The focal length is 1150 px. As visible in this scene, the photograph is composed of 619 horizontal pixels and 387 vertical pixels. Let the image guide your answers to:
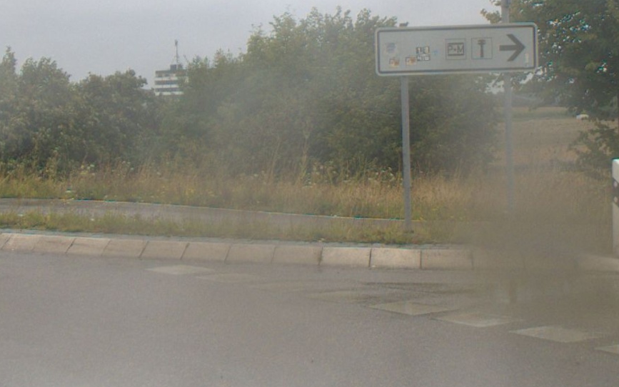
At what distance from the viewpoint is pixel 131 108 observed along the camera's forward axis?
2597 centimetres

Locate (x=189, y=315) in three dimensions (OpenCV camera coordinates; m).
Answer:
(-0.91, 0.88, 8.78)

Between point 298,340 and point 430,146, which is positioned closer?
point 298,340

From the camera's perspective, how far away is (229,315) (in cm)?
889

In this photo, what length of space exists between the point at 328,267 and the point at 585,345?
4.62m

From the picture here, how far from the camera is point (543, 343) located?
766cm

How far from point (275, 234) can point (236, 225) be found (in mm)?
947

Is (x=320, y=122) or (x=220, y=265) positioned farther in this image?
(x=320, y=122)

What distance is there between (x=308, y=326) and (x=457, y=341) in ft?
3.64

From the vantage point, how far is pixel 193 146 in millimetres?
23950

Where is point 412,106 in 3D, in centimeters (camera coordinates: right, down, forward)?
(196, -158, 2215)

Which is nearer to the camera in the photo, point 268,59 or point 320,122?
point 320,122

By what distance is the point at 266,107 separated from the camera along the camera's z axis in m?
24.7

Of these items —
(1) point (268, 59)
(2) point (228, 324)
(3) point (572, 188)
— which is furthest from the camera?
(1) point (268, 59)

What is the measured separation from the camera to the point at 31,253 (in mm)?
13216

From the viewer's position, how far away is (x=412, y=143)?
2229 cm

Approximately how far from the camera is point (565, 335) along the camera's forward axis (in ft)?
25.7

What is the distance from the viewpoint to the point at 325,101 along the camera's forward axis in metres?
22.4

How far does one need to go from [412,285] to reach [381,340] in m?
2.52

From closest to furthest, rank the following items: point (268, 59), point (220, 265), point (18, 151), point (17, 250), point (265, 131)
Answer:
point (220, 265) < point (17, 250) < point (265, 131) < point (18, 151) < point (268, 59)

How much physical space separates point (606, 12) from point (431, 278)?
9.65 m

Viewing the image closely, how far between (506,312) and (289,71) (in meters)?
17.2

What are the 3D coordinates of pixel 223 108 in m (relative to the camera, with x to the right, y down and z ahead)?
(-1.85, -1.72, 24.65)
